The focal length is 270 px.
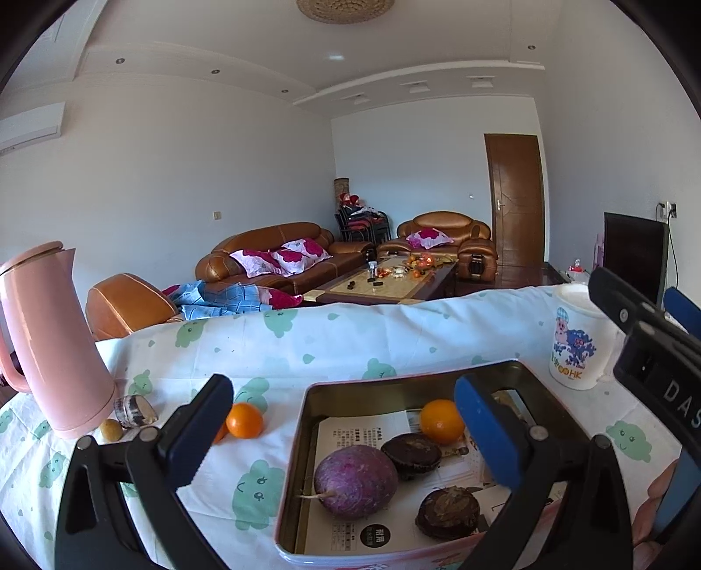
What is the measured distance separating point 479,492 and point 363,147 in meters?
4.872

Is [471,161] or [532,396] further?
[471,161]

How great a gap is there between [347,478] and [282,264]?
256.1 cm

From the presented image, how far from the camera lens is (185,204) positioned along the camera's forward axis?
88.74 inches

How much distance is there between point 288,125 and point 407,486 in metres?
4.313

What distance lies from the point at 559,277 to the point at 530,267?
0.829m

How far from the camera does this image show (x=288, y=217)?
3571 millimetres

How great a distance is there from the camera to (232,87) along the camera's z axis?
7.832ft

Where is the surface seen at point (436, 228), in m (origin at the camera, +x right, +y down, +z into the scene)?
(1.333, -1.015, 3.570)

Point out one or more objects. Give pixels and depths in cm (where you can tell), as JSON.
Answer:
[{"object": "metal tin", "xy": [306, 416]}, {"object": "purple round root", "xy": [355, 480], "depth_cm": 12.5}, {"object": "pink kettle", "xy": [47, 342]}, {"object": "white lidded mug", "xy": [574, 342]}, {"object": "small yellow fruit", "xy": [111, 430]}]

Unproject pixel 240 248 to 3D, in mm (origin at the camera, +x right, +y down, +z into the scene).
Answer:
(-1055, -529, 2607)

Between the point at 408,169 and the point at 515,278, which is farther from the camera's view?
the point at 408,169

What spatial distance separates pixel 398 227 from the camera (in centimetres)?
397.6

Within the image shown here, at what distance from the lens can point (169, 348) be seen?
312mm

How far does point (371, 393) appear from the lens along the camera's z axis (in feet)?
0.732

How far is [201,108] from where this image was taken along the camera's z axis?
214.1 cm

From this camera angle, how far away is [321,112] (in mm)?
3831
